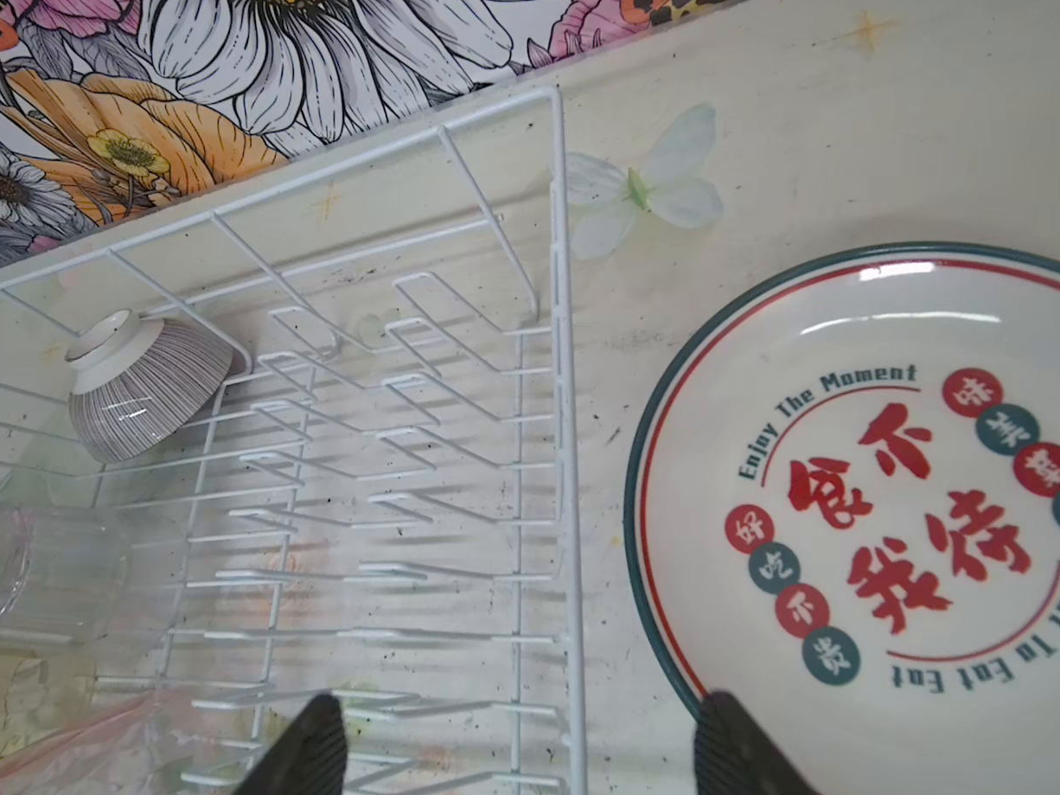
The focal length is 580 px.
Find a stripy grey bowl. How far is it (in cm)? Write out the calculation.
Pixel: (151, 368)
Endpoints: (99, 321), (181, 425)
Size in pixels = √((181 − 99)² + (425 − 321)²) = 132 px
Physical size ≈ 8.6 cm
Distance = focal length × physical size ÷ size in pixels = 580 × 8.6 ÷ 132 = 37.8 cm
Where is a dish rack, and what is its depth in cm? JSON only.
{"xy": [365, 483], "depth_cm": 35.7}
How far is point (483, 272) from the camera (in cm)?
37.6
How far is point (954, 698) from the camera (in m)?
0.19
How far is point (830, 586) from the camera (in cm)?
21.6
